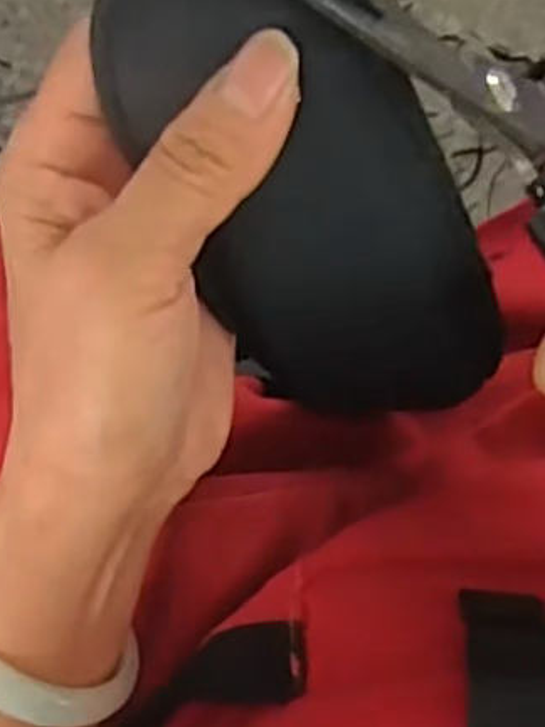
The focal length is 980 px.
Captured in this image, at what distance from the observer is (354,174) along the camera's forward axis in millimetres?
230

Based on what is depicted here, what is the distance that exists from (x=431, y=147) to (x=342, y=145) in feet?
0.08

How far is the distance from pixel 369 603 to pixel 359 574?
0.02m

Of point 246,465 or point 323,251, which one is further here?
point 246,465

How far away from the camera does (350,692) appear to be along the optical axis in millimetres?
281

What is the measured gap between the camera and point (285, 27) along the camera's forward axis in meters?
0.21

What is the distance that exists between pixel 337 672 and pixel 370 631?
1.6cm

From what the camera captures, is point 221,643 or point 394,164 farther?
point 221,643

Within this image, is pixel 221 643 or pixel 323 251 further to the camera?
pixel 221 643

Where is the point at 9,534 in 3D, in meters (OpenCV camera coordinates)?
(-0.065, 0.042, 0.238)

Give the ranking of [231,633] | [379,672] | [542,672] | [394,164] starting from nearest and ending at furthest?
[394,164] → [542,672] → [379,672] → [231,633]

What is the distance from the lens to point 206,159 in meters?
0.21

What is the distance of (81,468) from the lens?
0.23m

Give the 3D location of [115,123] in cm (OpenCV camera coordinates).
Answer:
(-3.7, -5.6, 23.2)

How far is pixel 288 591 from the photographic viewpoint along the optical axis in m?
0.32

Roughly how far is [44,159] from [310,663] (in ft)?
0.55

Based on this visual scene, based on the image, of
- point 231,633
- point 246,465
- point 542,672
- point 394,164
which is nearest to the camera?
point 394,164

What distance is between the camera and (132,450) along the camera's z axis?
223 millimetres

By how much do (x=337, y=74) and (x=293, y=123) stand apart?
1.4 centimetres

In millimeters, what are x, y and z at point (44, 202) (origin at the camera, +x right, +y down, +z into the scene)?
(-52, -37, 225)

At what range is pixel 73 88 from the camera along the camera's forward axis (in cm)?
23.0

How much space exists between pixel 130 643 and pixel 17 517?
0.07 metres

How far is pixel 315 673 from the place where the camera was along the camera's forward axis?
0.29 meters
